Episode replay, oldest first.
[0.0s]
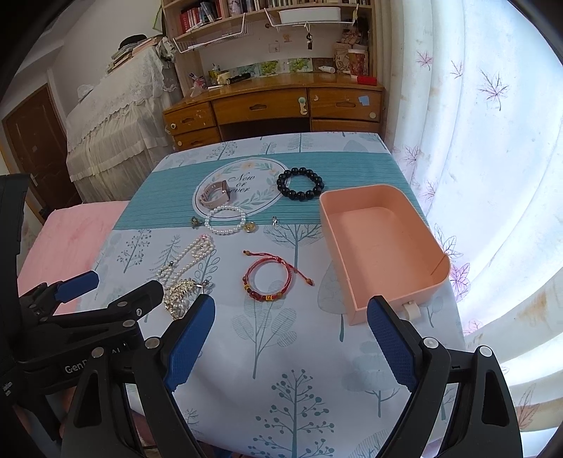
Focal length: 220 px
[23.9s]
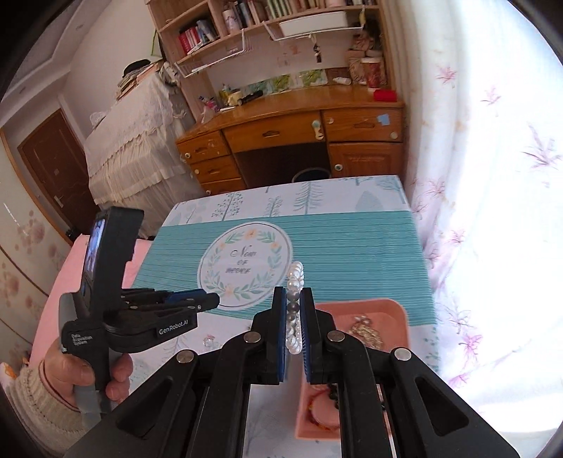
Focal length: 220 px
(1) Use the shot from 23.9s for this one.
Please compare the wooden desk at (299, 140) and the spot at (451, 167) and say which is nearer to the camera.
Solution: The spot at (451, 167).
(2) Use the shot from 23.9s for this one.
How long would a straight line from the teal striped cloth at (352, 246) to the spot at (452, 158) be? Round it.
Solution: Approximately 0.30 metres.
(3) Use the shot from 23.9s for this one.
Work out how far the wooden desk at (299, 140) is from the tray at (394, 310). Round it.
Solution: Approximately 0.86 metres.
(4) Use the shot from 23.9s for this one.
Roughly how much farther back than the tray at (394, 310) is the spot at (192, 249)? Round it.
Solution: Approximately 0.22 metres.
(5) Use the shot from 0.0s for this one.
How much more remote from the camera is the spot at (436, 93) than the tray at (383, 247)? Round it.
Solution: Approximately 0.05 metres.
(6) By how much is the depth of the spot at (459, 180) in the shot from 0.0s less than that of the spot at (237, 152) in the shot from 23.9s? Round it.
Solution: 0.73 metres.
